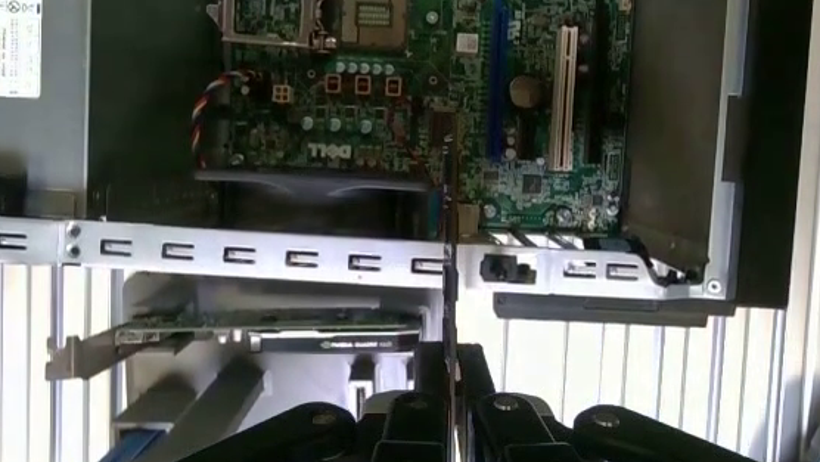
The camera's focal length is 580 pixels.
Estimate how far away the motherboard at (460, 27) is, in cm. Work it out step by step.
Actual size ~ 24.8 cm
Edges: (214, 13), (631, 37)
Size in the image = sqrt((631 - 214)**2 + (37 - 13)**2) = 418 px
Distance from the camera = focal length * actual size / size in the image = 580 * 24.8 / 418 = 34.4 cm
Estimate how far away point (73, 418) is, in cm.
38.4
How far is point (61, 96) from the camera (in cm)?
21.8
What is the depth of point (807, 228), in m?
0.375
